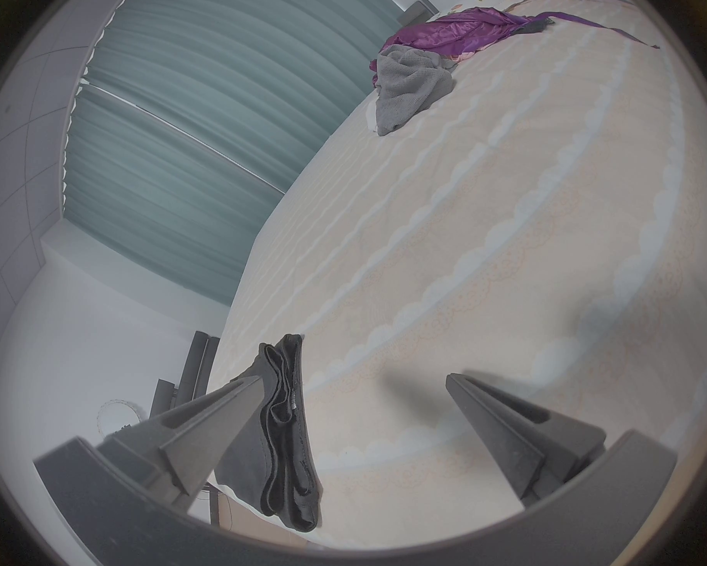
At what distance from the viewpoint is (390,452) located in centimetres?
10.3

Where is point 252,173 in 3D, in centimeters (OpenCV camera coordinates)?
(-78.9, -86.0, 134.5)

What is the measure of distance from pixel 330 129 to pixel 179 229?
1647 millimetres

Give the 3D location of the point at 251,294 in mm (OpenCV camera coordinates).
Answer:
(-323, 38, 590)

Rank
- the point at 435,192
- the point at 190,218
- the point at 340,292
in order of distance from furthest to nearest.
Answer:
the point at 190,218 > the point at 340,292 > the point at 435,192

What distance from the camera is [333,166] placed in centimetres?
52.6

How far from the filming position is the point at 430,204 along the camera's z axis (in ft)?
0.556

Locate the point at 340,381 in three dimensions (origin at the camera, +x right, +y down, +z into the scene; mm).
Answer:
(-11, 84, 161)

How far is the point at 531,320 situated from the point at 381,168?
28.0cm

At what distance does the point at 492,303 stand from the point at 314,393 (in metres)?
0.169

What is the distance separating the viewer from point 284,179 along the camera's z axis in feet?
4.715

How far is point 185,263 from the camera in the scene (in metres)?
1.765

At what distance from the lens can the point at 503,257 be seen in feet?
0.342

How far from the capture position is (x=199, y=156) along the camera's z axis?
44.92 inches

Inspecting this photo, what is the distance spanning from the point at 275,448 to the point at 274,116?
1.702m

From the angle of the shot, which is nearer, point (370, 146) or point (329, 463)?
point (329, 463)

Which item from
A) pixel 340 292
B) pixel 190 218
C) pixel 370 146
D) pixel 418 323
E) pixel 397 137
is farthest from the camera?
pixel 190 218

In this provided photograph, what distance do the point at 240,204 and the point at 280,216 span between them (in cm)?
93.8

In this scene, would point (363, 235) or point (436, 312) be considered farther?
point (363, 235)

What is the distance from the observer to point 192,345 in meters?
1.733

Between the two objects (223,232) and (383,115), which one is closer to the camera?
(383,115)

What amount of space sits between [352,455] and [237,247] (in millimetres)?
2073

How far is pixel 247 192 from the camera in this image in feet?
4.753
